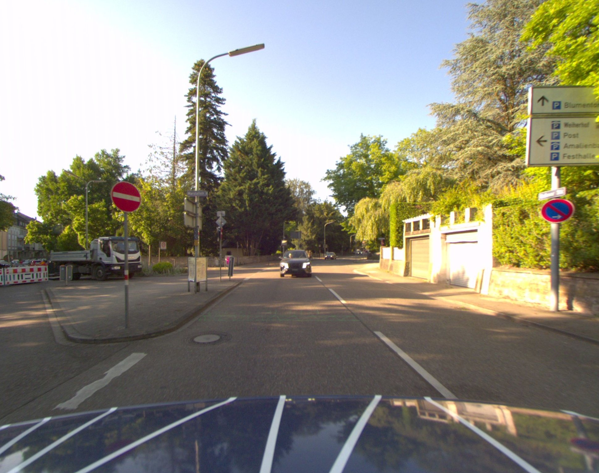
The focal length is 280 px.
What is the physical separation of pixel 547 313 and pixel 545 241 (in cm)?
201

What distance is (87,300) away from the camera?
377 inches

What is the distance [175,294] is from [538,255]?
11.8 meters

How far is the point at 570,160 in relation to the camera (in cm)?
734

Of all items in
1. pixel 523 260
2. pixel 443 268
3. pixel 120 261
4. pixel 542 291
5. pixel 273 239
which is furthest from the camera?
pixel 273 239

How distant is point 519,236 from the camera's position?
925 cm

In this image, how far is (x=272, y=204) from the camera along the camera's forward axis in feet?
113

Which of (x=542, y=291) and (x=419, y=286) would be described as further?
(x=419, y=286)

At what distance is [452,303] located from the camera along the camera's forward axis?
9.95 meters

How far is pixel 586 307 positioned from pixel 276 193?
29.4 metres

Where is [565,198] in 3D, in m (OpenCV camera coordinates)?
(8.47, -1.20, 9.68)

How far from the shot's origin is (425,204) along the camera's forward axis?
19.7 meters

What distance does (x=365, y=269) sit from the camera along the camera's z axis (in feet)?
87.6

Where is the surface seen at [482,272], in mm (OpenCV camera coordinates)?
(6635, 1335, 10676)

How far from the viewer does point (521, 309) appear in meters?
8.53

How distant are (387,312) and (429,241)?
337 inches

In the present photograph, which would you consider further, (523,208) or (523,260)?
(523,208)

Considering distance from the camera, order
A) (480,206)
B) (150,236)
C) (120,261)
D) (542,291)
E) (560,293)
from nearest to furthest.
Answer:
(560,293) → (542,291) → (480,206) → (120,261) → (150,236)

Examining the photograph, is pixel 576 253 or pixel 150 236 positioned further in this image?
pixel 150 236

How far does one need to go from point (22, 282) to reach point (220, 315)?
17.1 metres

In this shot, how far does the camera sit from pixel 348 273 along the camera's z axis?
2259 centimetres

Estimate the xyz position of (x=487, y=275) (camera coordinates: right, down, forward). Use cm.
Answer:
(663, 141, 1035)

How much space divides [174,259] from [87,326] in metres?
29.4
